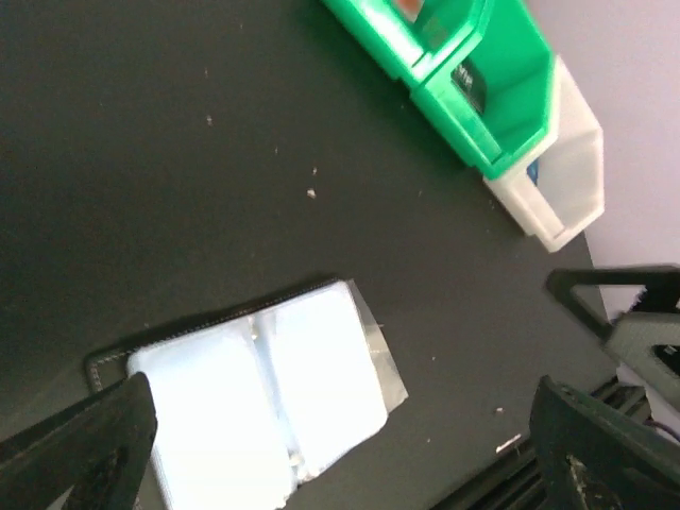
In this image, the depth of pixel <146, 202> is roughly 21.1 centimetres.
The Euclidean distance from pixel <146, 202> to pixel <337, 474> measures 18.8 centimetres.
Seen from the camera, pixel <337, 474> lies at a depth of 24.7 centimetres.
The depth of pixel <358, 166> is 32.2 centimetres.
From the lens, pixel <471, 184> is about 42.7 centimetres away.
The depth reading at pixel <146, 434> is 9.1 centimetres.
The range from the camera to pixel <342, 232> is 29.5 centimetres.
